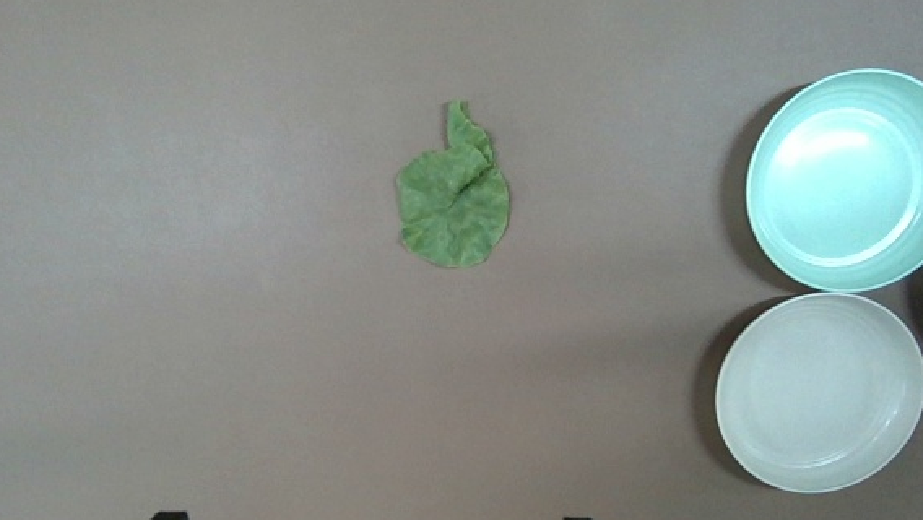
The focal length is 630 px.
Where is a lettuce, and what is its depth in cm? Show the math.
Position in the image: (455, 203)
Edges: (416, 253), (491, 147)
Apparent size = sqrt((491 - 416)**2 + (253 - 147)**2) = 130 px
True size ~ 12.0 cm
Depth = focal length * true size / apparent size = 630 * 12.0 / 130 = 58.2 cm
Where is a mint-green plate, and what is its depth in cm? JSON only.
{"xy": [840, 181], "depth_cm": 58.0}
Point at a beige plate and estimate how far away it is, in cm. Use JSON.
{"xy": [818, 394], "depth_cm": 61.3}
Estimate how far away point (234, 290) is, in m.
0.610
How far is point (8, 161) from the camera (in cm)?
59.4
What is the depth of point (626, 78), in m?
0.575
